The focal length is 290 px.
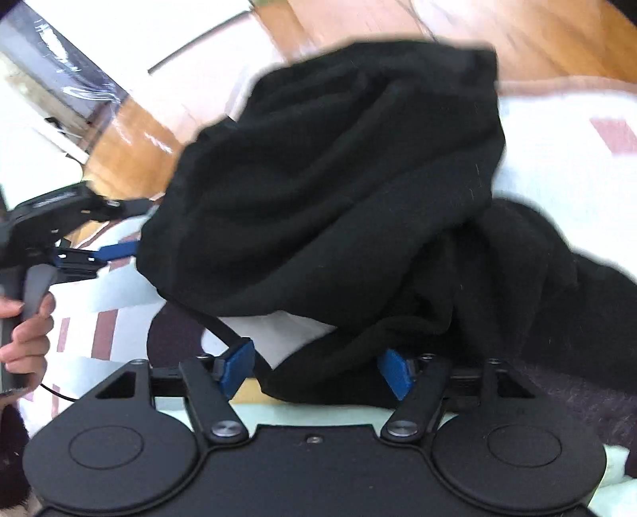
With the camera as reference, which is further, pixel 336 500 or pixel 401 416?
pixel 401 416

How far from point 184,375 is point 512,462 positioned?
0.278 ft

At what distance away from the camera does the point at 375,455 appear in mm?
47

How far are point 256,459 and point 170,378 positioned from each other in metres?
0.046

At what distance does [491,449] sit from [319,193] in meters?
0.164

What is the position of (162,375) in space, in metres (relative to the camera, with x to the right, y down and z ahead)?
(-0.046, 0.031, 0.079)

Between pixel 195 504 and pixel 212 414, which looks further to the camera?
pixel 212 414

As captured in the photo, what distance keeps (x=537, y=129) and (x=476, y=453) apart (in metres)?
0.252

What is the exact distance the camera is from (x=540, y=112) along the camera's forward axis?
0.171m

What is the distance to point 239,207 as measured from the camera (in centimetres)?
18.7

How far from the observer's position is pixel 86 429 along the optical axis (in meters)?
0.043

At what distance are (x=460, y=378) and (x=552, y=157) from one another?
198 millimetres

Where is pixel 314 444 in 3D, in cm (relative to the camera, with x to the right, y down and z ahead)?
(0.1, 3.3, 5.1)

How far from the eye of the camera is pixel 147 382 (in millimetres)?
70

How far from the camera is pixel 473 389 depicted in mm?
74

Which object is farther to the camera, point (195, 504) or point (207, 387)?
point (207, 387)

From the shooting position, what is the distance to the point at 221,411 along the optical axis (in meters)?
0.060

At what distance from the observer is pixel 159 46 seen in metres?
0.969

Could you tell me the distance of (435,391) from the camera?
67mm

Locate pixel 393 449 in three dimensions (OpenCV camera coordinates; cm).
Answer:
(1.6, 3.4, 4.8)
